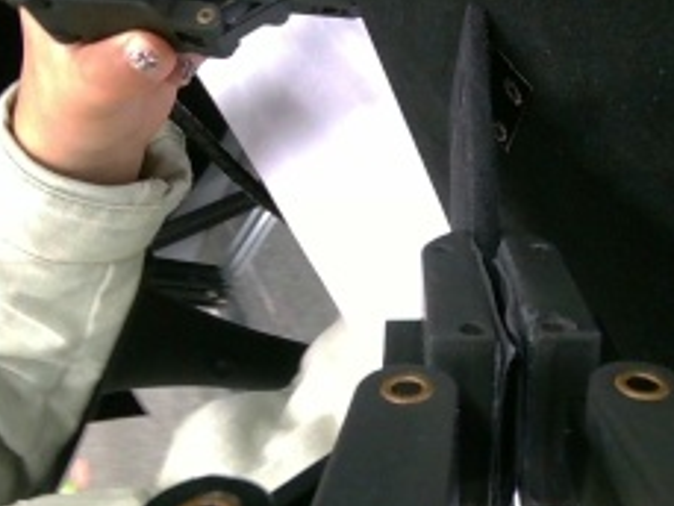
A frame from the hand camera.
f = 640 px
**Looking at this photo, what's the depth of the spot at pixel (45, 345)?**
around 15.7 in

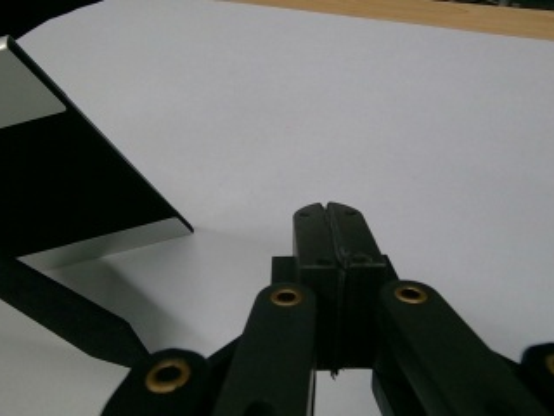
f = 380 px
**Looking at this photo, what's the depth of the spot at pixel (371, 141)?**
around 11.1 in

